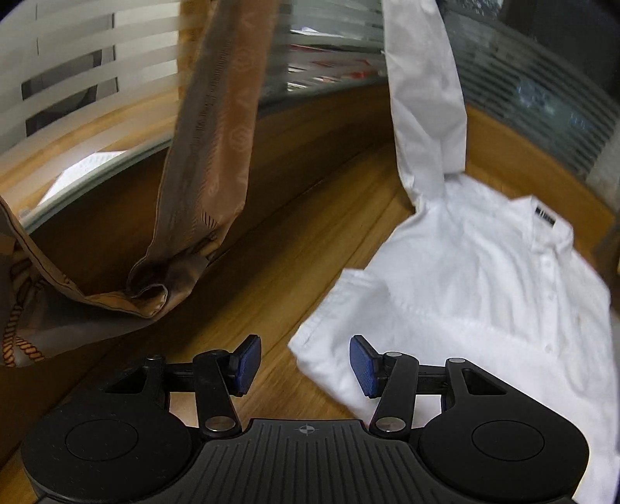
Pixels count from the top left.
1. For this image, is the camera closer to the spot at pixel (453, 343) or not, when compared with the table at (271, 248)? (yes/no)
Yes.
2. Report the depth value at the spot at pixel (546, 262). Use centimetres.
35.5 cm.
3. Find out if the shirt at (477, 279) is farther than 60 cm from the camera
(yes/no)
No.
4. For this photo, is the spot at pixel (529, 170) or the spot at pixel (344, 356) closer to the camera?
The spot at pixel (344, 356).
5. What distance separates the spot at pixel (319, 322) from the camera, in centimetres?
21.0 cm.
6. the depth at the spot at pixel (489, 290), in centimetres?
29.4 cm.
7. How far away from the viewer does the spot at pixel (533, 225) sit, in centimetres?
40.7 cm.
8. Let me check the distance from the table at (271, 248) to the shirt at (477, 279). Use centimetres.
23.8 cm.
